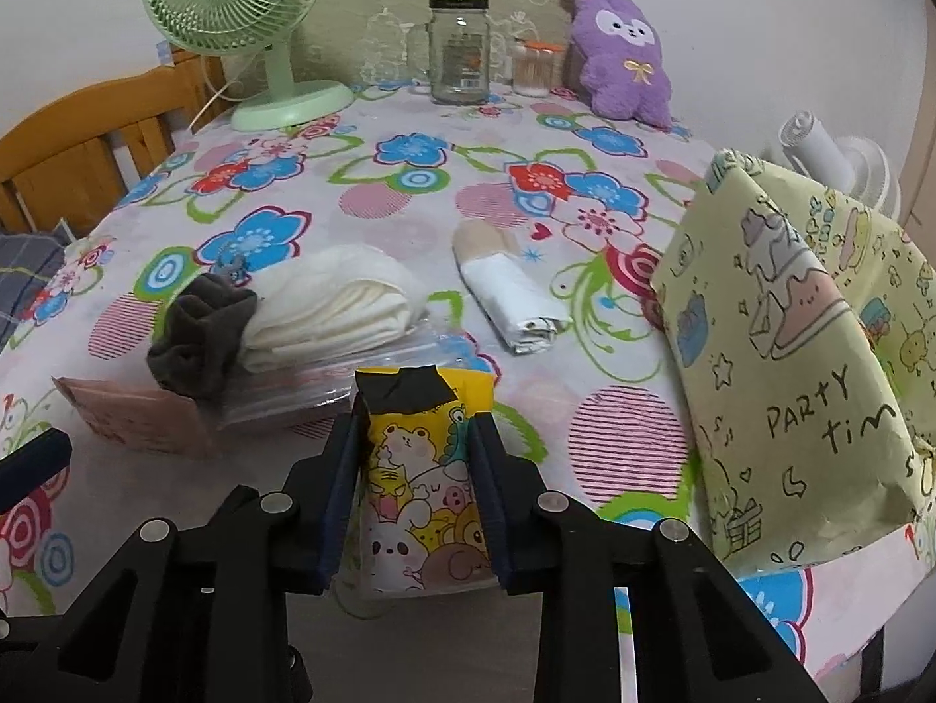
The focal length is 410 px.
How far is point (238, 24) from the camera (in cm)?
31.7
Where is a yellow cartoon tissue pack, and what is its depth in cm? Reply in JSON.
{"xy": [421, 530], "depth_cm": 10.2}
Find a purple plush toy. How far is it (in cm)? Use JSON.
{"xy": [623, 75], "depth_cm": 39.8}
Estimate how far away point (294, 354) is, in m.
0.154
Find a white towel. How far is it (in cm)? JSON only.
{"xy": [344, 300], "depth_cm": 15.8}
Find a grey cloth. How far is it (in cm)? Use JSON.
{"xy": [197, 348], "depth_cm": 13.6}
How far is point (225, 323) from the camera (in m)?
0.148
